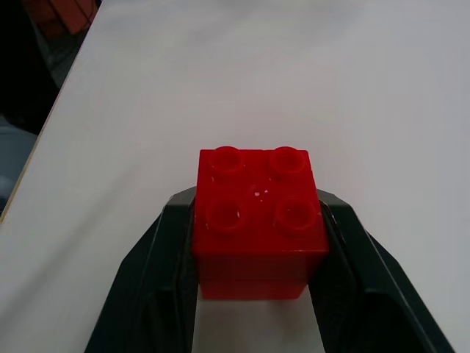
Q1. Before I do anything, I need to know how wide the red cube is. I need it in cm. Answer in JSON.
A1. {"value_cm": 3.1}

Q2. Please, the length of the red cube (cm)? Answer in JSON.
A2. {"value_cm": 4.4}

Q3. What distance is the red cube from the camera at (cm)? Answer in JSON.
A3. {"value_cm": 6.6}

